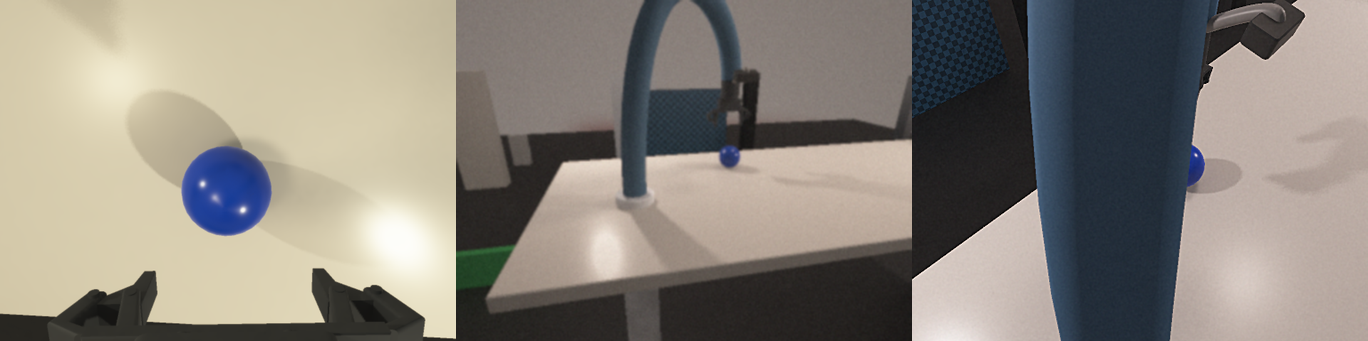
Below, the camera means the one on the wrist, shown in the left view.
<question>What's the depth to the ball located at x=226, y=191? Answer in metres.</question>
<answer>0.209m</answer>
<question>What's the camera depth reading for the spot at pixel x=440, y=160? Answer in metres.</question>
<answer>0.265m</answer>
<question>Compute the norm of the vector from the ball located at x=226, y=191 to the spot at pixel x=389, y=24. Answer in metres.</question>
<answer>0.170m</answer>
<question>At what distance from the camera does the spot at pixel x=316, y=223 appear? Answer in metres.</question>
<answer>0.285m</answer>
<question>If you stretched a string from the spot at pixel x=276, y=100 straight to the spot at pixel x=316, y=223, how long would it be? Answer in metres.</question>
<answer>0.113m</answer>
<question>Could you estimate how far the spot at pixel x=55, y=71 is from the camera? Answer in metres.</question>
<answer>0.252m</answer>
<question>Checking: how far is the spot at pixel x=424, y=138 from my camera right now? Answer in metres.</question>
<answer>0.260m</answer>
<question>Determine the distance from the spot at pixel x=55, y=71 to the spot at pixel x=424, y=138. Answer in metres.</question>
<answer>0.295m</answer>
